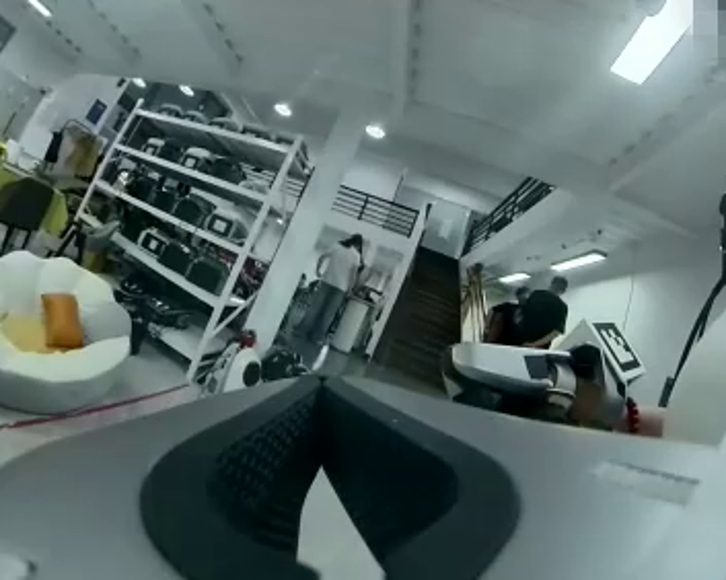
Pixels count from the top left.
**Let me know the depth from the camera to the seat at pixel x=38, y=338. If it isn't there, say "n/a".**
The seat at pixel x=38, y=338 is at a depth of 0.97 meters.

